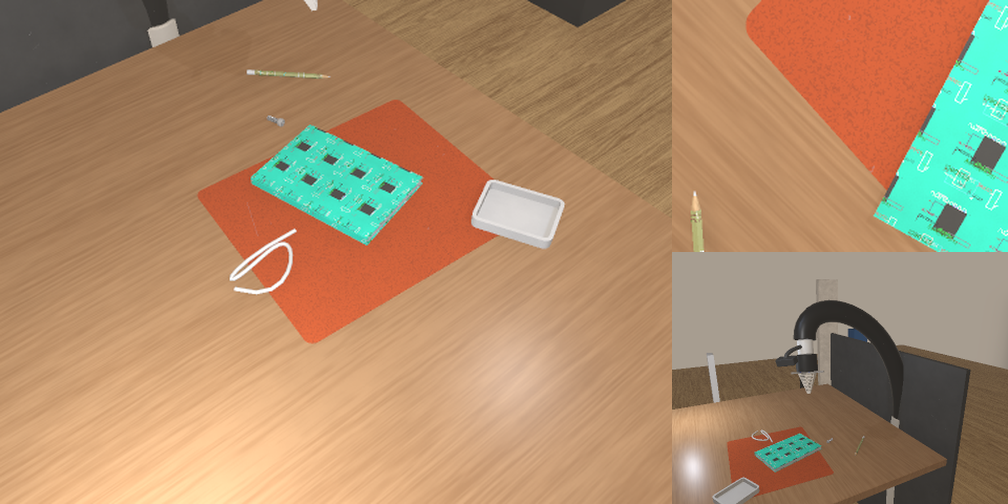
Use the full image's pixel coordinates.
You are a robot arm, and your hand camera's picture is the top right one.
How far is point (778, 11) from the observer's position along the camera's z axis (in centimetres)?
36.4

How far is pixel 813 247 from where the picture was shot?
376 millimetres

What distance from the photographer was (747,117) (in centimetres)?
37.9

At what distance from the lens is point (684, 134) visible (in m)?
0.393

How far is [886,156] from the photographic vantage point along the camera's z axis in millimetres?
355

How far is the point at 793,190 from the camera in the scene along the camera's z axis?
1.232 ft

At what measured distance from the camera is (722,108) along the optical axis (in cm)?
38.3

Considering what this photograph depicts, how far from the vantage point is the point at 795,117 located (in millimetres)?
369
